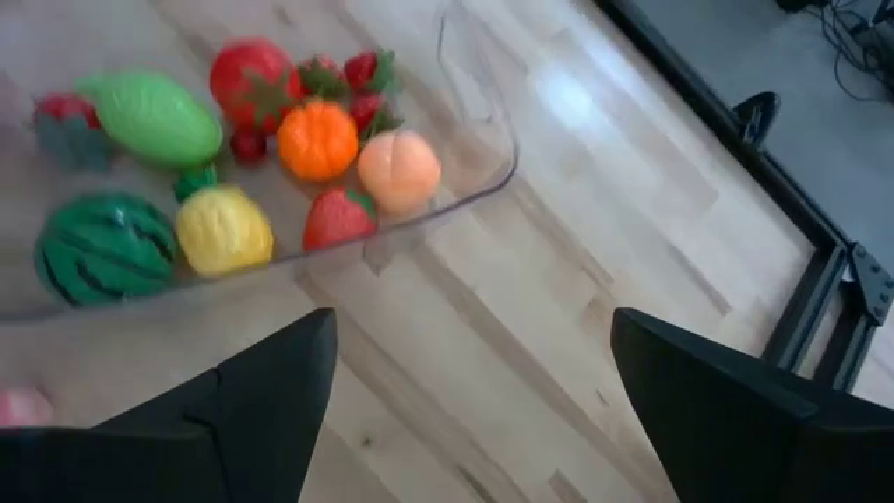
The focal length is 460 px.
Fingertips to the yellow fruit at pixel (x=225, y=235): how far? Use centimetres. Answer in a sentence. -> The yellow fruit at pixel (x=225, y=235) is located 18.8 cm from the end effector's fingertips.
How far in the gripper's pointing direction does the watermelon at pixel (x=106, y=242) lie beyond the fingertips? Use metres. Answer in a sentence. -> Along the gripper's pointing direction, the watermelon at pixel (x=106, y=242) lies ahead of the fingertips by 0.107 m.
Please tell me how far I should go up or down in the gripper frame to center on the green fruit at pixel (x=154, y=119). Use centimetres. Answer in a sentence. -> The up/down offset of the green fruit at pixel (x=154, y=119) from the tool axis, in the end effector's frame, is 3.6 cm up.
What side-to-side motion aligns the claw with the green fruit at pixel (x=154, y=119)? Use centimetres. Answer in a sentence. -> The lateral shift required before the jaws line up with the green fruit at pixel (x=154, y=119) is 17.8 cm left.
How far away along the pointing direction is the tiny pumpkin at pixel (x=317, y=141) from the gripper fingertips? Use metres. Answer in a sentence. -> The tiny pumpkin at pixel (x=317, y=141) lies ahead of the gripper tips, along the gripper axis, by 0.197 m.
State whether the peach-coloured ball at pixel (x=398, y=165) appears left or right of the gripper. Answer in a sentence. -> Measured against the claw, the peach-coloured ball at pixel (x=398, y=165) lies left.
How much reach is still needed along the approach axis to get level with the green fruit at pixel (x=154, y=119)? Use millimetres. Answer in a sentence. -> Only counting the approach direction, the green fruit at pixel (x=154, y=119) is forward of the fingertip plane by 172 mm.
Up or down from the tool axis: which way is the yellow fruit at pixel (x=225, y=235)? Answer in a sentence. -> In the gripper frame, the vertical direction toward the yellow fruit at pixel (x=225, y=235) is down.
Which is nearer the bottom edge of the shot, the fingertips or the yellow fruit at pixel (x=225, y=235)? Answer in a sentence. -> The fingertips are closer to the bottom edge than the yellow fruit at pixel (x=225, y=235).
